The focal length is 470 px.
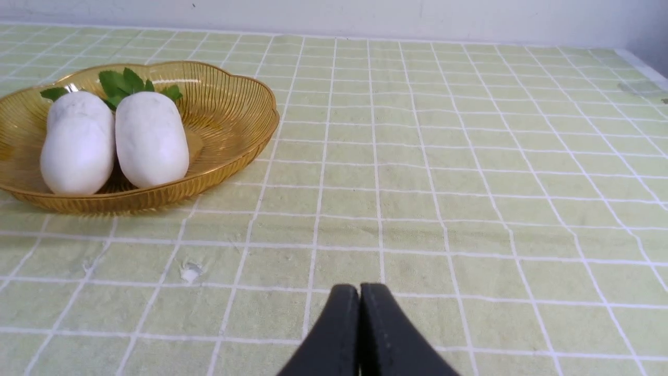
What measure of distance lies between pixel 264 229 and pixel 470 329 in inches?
6.32

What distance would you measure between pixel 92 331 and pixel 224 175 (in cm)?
14.2

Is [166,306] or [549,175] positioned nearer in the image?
[166,306]

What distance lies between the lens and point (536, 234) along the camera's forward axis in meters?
0.362

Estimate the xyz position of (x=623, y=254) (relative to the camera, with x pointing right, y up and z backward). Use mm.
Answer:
(204, -42, -347)

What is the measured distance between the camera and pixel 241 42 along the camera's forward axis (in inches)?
27.53

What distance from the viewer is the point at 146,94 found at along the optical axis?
0.416 m

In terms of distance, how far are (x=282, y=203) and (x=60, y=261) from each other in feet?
0.520

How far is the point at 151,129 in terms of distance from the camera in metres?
0.368

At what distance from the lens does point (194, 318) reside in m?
0.285

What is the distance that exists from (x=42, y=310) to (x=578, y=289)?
338mm

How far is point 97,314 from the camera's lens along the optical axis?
28.5 cm

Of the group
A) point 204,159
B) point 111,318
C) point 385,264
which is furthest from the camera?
point 204,159

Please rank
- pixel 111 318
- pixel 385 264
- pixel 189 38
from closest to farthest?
pixel 111 318 < pixel 385 264 < pixel 189 38

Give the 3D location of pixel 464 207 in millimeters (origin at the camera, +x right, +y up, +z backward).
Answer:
(99, -9, -387)

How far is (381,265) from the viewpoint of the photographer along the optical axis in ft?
1.077

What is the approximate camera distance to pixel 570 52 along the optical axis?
28.15 inches

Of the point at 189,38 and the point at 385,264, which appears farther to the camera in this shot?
the point at 189,38

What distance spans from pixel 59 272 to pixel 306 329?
0.557ft

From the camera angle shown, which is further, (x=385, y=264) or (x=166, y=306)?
(x=385, y=264)

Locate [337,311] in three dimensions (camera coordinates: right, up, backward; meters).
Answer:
(-0.001, -0.024, -0.098)

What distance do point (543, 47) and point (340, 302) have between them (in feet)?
2.415

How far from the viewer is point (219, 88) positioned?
0.505m
